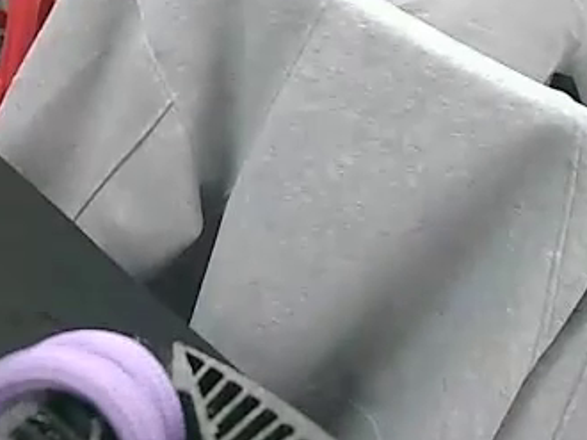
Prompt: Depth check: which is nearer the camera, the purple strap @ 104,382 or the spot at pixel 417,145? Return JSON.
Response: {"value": "purple strap @ 104,382"}

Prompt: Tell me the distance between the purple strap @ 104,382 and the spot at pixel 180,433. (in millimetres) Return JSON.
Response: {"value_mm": 15}

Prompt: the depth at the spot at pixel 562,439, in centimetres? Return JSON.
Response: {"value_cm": 62.5}

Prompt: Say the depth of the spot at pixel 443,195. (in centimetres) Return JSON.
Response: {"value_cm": 58.0}

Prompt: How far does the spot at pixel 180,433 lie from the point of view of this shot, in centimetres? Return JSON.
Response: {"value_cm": 11.6}

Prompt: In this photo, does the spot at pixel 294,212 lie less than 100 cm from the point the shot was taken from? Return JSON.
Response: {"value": true}

